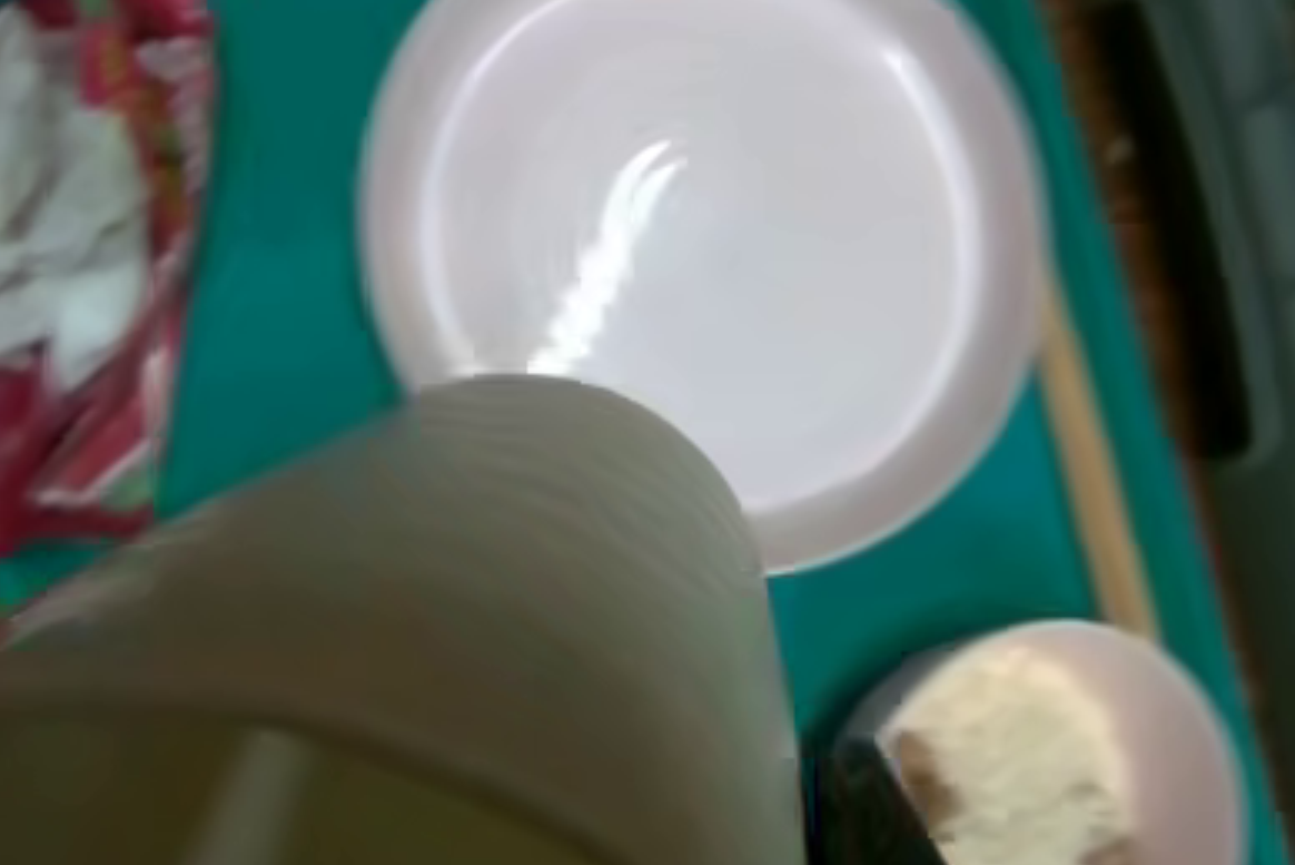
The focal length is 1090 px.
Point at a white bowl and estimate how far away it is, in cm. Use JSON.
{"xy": [702, 195], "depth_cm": 30.5}
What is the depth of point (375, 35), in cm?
28.2
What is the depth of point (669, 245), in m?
0.30
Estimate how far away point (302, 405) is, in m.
0.27
